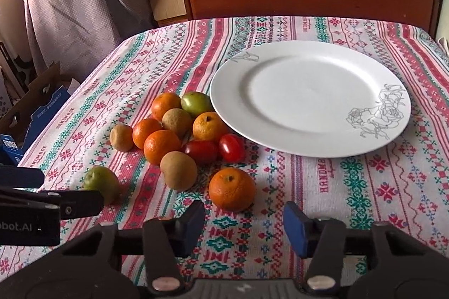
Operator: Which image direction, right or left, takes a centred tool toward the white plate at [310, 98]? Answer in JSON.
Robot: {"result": "right"}
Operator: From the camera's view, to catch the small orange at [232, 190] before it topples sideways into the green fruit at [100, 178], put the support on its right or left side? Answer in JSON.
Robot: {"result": "left"}
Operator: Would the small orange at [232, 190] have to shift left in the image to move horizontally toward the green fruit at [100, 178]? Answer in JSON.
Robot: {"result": "yes"}
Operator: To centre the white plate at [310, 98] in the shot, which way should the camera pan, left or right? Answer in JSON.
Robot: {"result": "right"}
